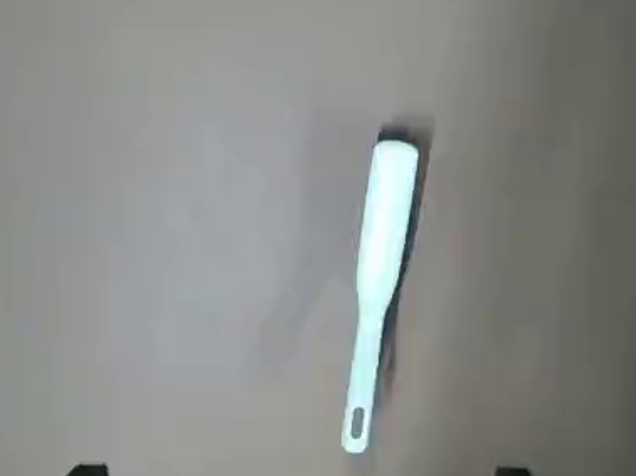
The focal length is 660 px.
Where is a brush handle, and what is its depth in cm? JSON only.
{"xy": [369, 323], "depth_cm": 58.4}
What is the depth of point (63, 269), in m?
0.642
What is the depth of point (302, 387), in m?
0.660
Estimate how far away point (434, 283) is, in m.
0.628
